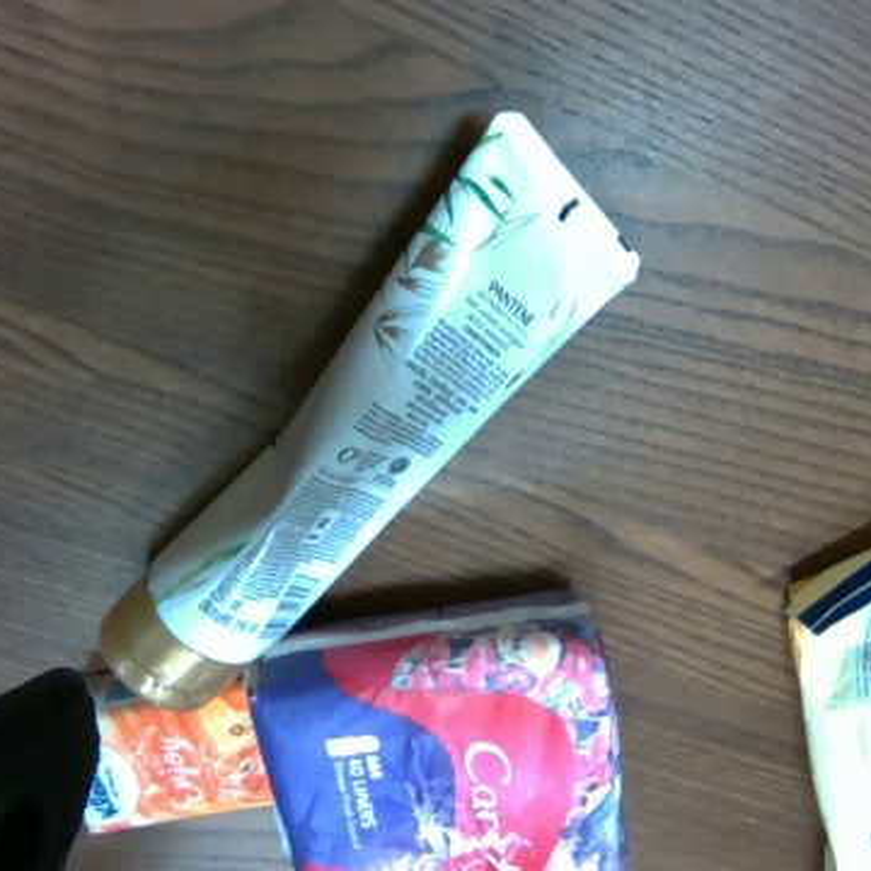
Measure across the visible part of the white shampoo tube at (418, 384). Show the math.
Physical span ≈ 21.0 cm
Edges: (170, 704), (574, 185)
Span in the image = √((574 - 170)² + (704 - 185)²) = 658 px
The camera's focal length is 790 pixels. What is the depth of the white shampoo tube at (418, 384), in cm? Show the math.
Depth = focal length × physical span / span in the image = 790 × 21.0 / 658 = 25.2 cm
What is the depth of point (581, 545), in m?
0.301
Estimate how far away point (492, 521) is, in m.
0.294
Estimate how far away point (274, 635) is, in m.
0.260
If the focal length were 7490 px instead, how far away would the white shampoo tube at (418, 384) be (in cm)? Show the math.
Depth = focal length × physical span / span in the image = 7490 × 21.0 / 658 = 239.0 cm
